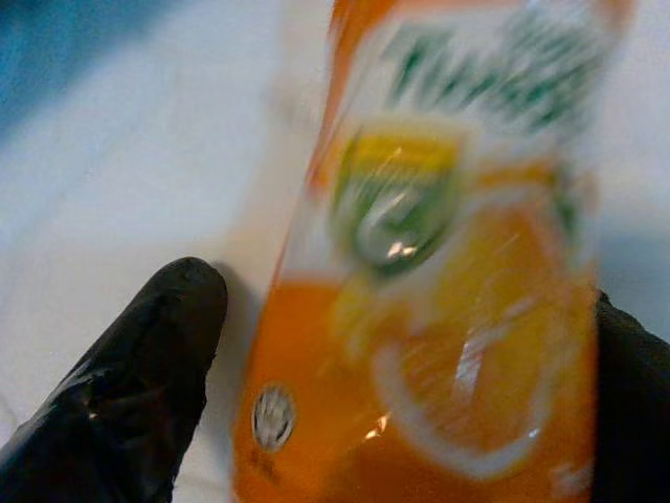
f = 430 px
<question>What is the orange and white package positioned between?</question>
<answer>It is between the two black gripper fingers.</answer>
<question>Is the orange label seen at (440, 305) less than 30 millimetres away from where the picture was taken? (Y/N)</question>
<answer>N</answer>
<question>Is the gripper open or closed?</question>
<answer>It looks open.</answer>
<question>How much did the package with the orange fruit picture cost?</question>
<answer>Can't tell from the photo.</answer>
